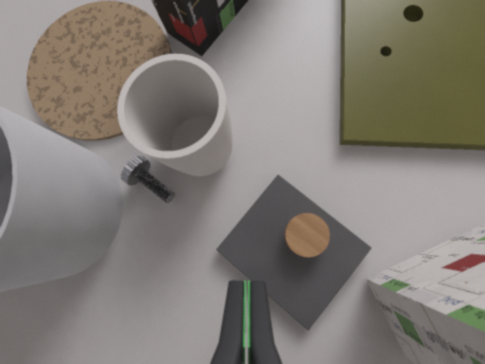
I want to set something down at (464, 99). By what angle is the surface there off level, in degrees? Around 0 degrees
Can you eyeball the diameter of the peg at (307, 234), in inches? Around 0.9 inches
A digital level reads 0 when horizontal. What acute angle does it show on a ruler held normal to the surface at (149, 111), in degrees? Around 3 degrees
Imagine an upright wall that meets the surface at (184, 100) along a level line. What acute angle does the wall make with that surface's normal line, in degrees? Around 86 degrees
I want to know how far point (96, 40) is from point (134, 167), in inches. Around 4.1 inches
